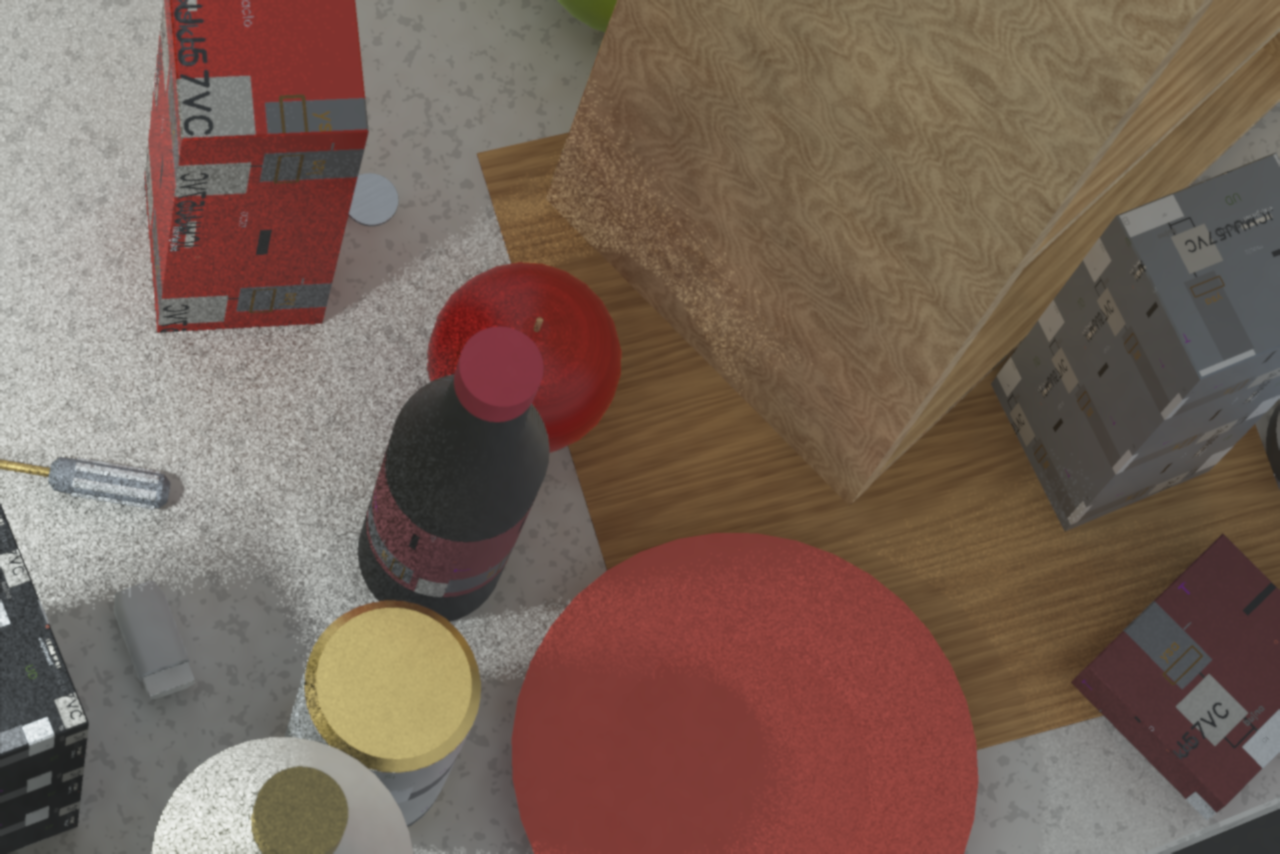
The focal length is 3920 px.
depth to the box located at 252,159: 1.44 meters
depth to the point at 984,285: 1.40 meters
depth to the bottle located at 458,479: 1.44 meters
depth to the point at 901,830: 1.58 meters
depth to the point at 28,218: 1.62 meters
depth to the point at 349,634: 1.46 meters
further back: the point at 1271,45 or the point at 830,261: the point at 1271,45
